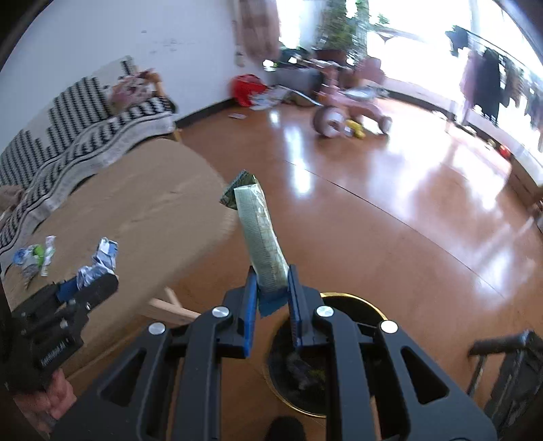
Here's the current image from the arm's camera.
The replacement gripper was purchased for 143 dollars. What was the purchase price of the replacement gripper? 143 dollars
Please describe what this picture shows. A gripper is positioned in a room with a shiny brown floor, with a round dark container below it, a long table to the left and a ride-on toy near the bright windows.
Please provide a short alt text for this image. View from a gripper over a glossy brown floor in a sunlit room.
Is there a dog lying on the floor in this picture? No, there is not.
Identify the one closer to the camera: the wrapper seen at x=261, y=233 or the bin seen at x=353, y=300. The wrapper
